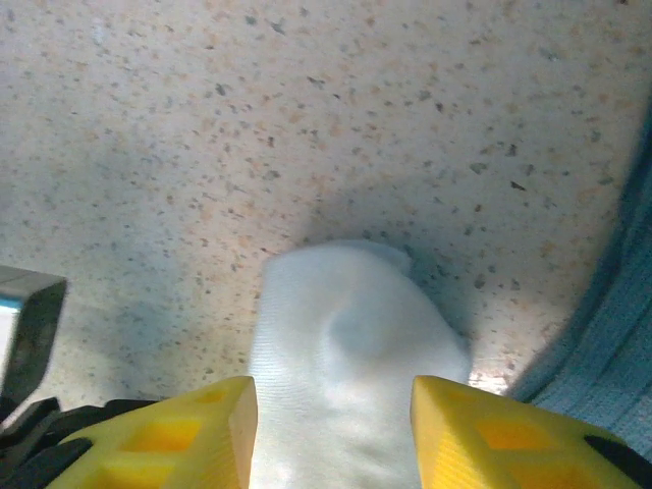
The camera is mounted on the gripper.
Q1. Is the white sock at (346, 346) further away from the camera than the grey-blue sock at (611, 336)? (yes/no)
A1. Yes

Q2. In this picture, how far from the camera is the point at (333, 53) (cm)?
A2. 12.8

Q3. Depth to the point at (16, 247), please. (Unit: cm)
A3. 23.2

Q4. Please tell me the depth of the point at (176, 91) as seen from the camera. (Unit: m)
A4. 0.159

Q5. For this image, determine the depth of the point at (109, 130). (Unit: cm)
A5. 18.0

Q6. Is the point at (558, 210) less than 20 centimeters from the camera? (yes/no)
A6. Yes

